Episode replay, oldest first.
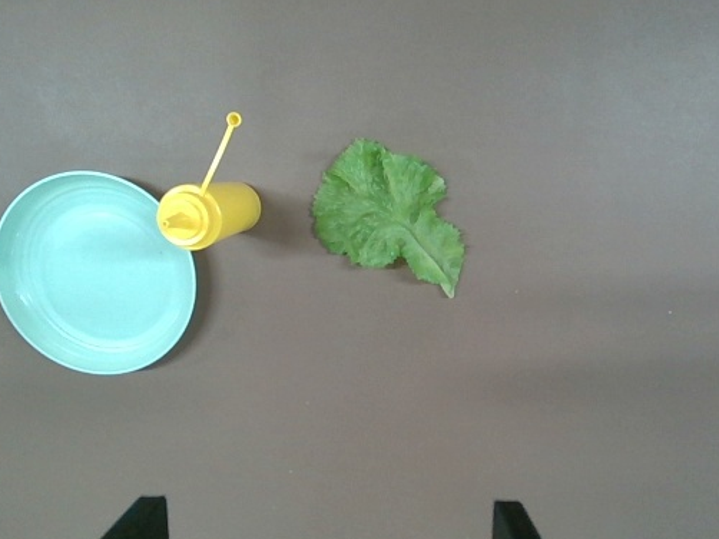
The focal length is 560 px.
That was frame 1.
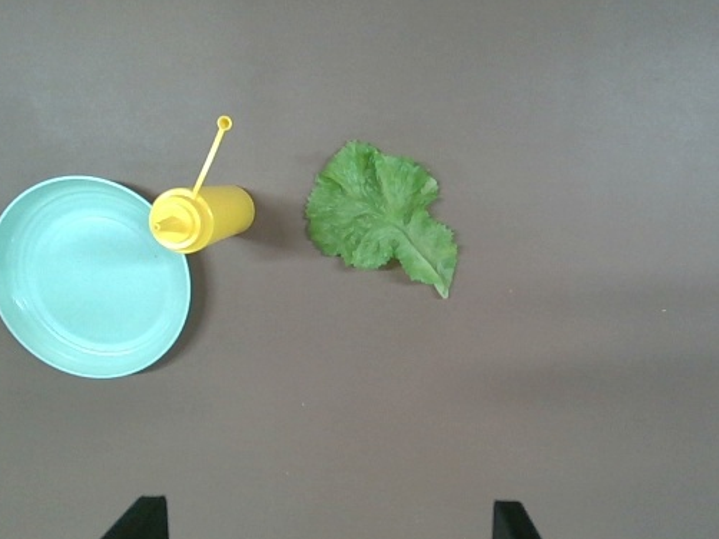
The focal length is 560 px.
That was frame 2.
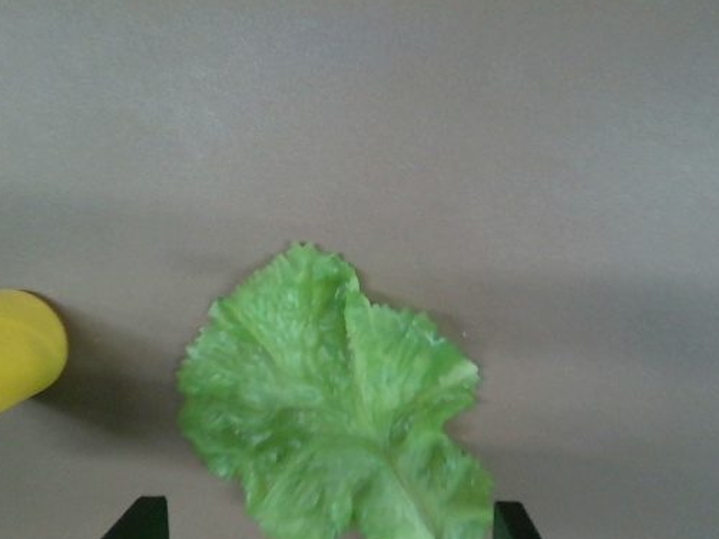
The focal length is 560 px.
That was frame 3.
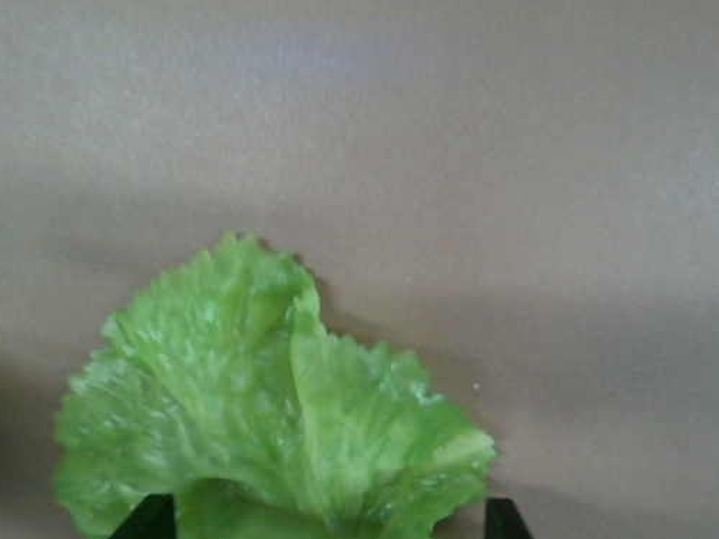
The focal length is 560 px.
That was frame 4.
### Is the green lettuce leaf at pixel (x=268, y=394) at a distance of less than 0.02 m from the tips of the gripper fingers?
No.

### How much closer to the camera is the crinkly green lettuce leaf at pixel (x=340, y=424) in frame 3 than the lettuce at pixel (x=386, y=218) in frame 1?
0.295 m.

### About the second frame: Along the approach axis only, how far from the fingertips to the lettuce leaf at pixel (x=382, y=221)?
Roughly 0.382 m.

